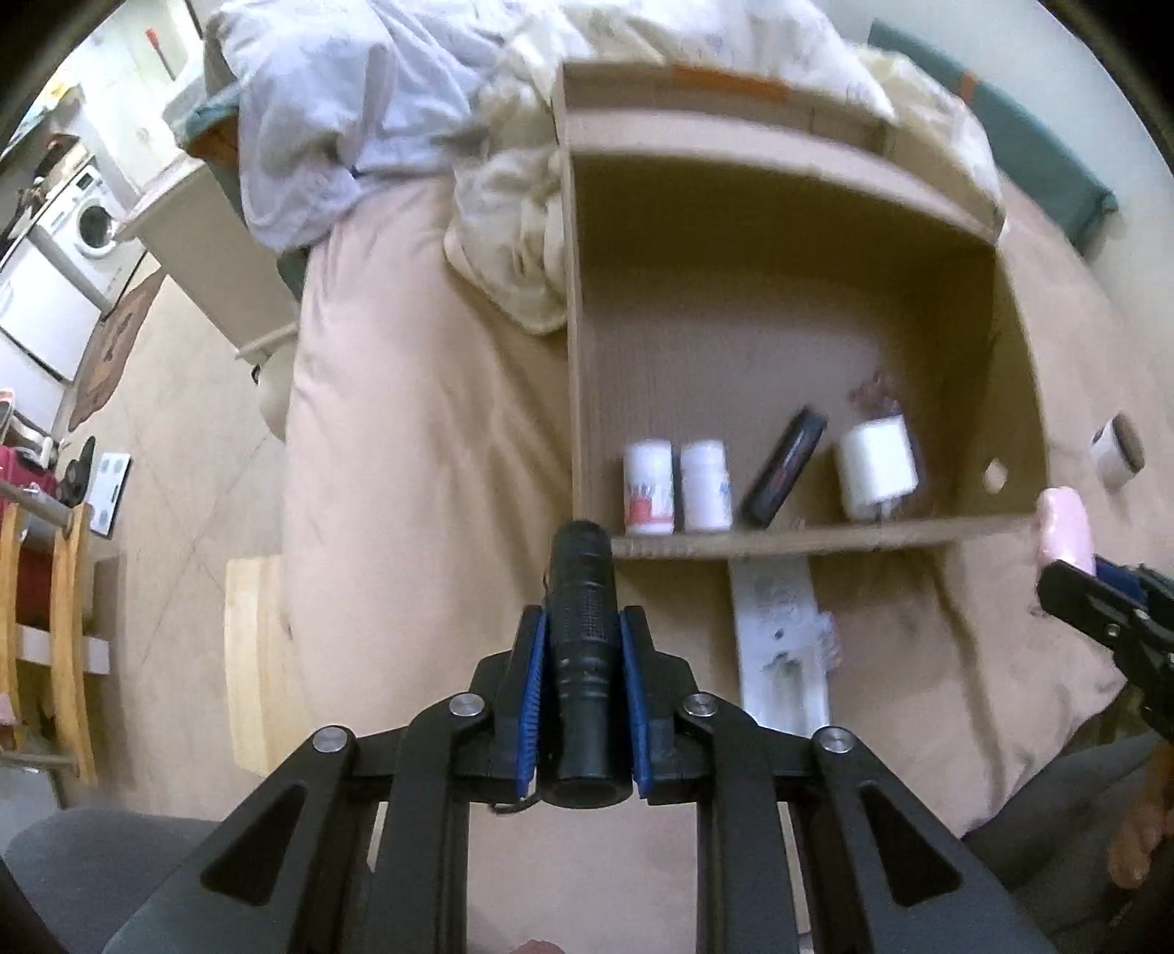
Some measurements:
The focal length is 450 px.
[request] Roughly where is the black cylinder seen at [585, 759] relative to the camera, in millimeters? Use x forward, y left, z up for the axes and give x, y, z.
[reply] (79, -1, -52)
